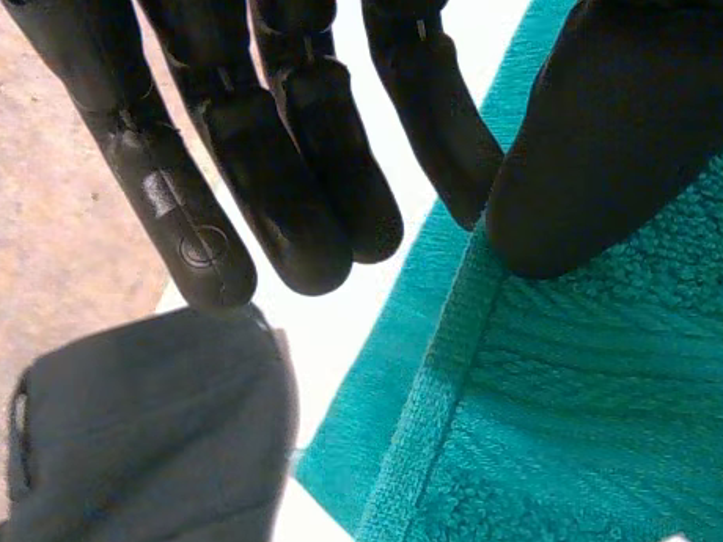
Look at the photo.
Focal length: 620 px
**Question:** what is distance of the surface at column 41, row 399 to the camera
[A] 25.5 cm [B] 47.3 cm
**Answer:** A

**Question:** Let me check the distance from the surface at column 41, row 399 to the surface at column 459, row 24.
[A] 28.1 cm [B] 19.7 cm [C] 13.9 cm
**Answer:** A

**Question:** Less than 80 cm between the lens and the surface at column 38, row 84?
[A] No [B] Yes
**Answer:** B

